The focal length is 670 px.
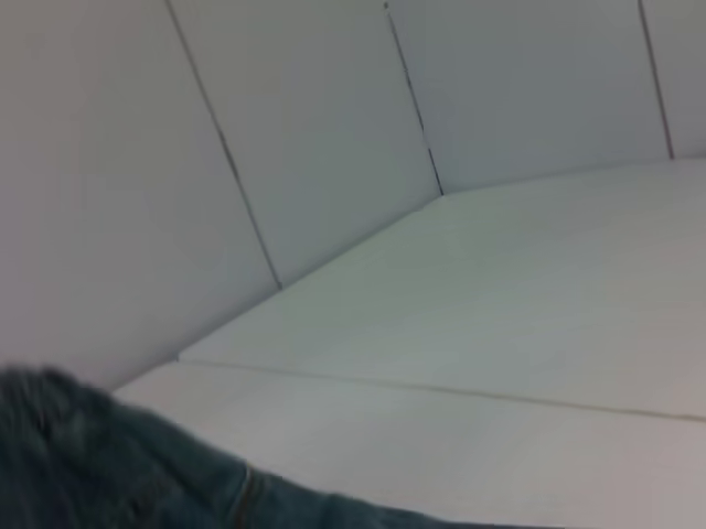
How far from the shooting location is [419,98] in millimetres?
1046

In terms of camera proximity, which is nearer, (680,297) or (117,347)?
(680,297)

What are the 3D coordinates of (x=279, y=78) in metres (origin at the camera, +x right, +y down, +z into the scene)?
(-0.105, -0.245, 0.874)

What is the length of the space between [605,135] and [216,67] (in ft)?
1.671

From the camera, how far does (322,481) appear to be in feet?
1.413

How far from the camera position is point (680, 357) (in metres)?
0.433

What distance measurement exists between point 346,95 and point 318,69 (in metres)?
0.059

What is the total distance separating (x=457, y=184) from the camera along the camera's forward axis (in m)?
1.075

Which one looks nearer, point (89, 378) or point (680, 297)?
point (680, 297)

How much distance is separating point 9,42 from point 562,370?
1.938 ft

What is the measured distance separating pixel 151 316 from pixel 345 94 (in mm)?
418

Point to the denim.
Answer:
(100,464)

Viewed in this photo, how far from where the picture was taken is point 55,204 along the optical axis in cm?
68.6

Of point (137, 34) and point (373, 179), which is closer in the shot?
point (137, 34)

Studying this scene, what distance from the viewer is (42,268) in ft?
2.227

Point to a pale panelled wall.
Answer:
[332,132]

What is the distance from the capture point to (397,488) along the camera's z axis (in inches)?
15.61

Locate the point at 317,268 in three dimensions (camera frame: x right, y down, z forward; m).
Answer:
(-0.060, 0.003, 0.934)

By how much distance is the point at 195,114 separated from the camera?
79.2 cm
